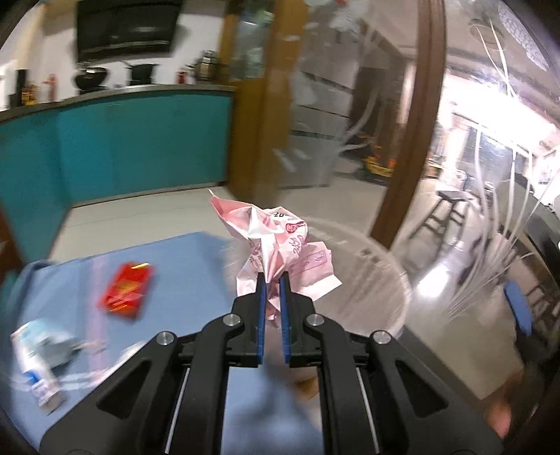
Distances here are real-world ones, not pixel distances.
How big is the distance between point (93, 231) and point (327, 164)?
1297mm

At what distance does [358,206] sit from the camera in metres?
0.672

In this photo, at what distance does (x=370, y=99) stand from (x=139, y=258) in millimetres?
731

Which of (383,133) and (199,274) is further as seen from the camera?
(383,133)

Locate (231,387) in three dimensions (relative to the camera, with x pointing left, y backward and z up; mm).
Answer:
(43, -180, -173)

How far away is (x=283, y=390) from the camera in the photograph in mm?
183

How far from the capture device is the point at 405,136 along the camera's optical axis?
0.464 metres

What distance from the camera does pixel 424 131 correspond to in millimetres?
413

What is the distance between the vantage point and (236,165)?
148.6 cm

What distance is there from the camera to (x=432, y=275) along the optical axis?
482 millimetres

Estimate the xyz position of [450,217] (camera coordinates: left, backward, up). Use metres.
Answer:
(-0.465, -0.416, 0.022)

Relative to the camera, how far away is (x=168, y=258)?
334 mm

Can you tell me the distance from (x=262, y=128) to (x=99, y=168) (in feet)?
3.692

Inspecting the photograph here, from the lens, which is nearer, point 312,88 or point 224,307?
point 224,307

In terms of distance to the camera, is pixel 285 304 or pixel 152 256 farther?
pixel 152 256

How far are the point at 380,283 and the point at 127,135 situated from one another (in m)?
1.517

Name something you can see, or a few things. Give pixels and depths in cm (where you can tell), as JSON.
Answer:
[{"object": "white basket", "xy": [382, 263], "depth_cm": 35.5}, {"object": "crumpled pink-and-white paper", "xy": [280, 242], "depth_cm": 14.2}, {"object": "white-and-blue wrapper", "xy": [37, 364]}, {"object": "red packet", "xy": [128, 296], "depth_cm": 22.9}, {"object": "blue table", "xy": [182, 273], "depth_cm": 31.2}, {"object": "teal kitchen counter", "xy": [140, 140], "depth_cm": 115.3}]

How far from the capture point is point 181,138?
1.302 metres
